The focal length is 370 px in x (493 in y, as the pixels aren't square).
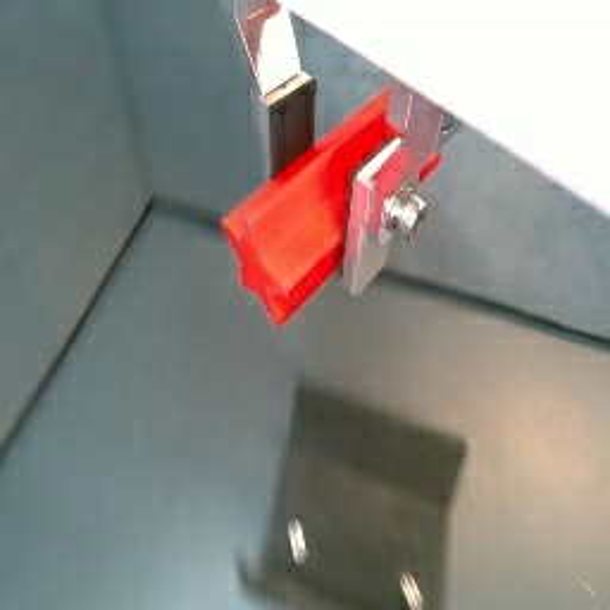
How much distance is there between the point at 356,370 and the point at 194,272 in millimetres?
169

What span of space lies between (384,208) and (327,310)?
223 mm

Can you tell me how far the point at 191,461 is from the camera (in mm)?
281

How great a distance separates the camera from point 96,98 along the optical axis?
0.362 m

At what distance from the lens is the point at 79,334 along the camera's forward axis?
13.00 inches

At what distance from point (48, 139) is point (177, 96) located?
4.69 inches

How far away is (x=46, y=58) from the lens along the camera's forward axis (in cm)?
33.3

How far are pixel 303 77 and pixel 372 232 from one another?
0.168ft

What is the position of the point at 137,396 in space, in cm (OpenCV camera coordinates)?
(-13.2, 5.5, 30.5)

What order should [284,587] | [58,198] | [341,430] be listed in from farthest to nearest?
[58,198], [341,430], [284,587]

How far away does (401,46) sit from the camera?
0.252 ft

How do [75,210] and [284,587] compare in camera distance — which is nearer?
[284,587]

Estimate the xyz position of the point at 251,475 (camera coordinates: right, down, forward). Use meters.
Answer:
(-0.034, 0.094, 0.277)

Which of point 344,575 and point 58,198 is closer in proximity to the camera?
point 344,575

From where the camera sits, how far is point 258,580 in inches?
9.50

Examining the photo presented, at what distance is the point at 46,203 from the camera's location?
0.320 m

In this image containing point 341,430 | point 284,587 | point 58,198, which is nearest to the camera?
point 284,587

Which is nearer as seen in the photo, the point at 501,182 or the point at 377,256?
the point at 377,256

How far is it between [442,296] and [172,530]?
0.269 m

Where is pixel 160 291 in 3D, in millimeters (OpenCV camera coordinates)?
(-129, -11, 351)

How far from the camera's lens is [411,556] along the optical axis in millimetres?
246

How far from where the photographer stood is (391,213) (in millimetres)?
119

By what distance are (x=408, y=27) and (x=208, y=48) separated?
0.338 m
